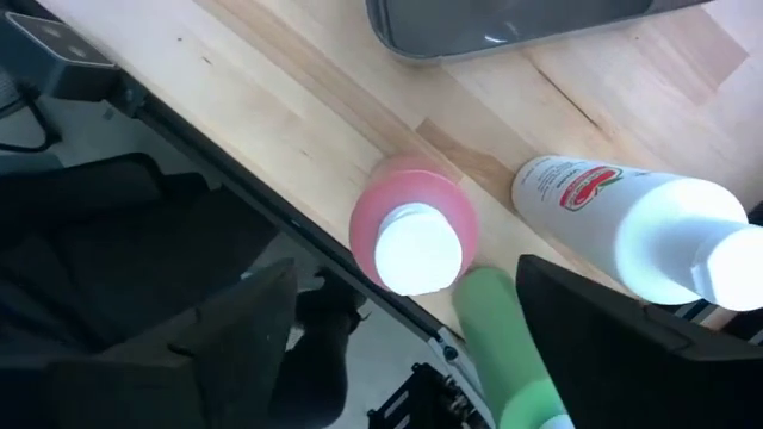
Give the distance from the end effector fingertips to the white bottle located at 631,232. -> 8.9 cm.
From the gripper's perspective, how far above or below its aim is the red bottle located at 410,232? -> Up 0.8 cm.
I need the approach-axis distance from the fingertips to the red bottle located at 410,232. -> 1.4 cm.
